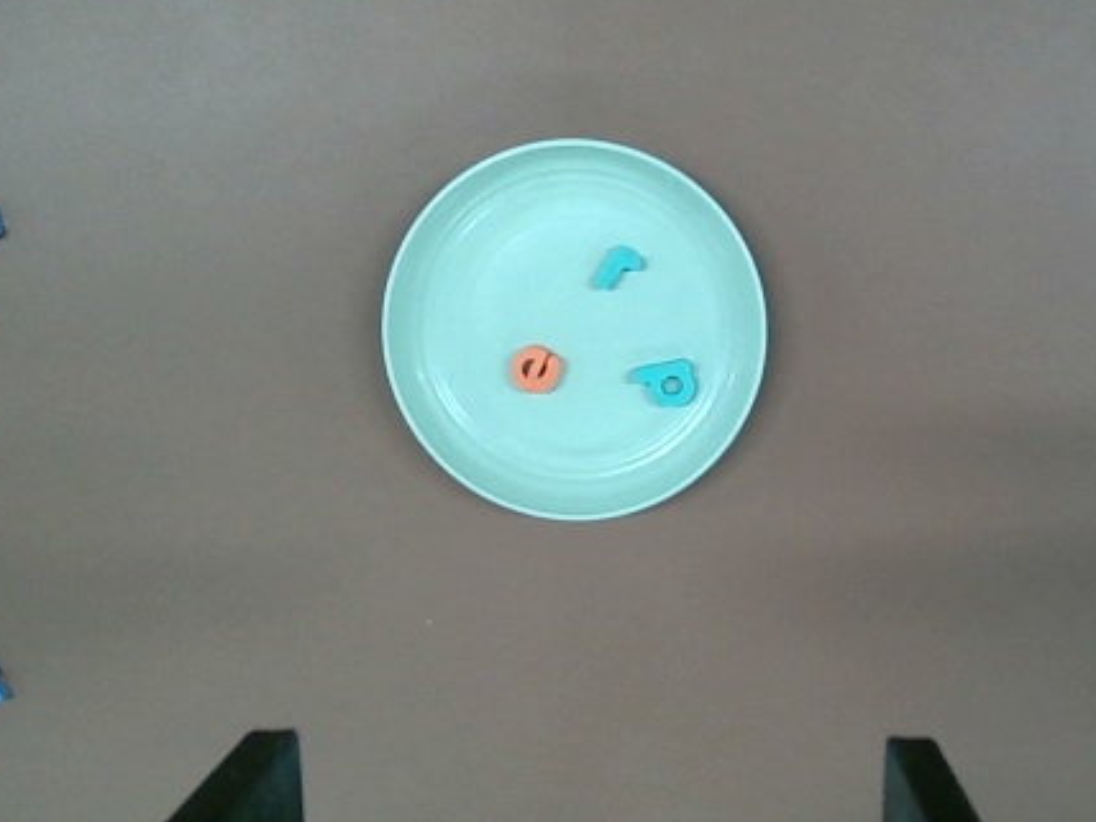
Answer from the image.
the blue plate @ (572, 306) est. width: 197 millimeters
range to the blue plate @ (572, 306): 531 millimeters
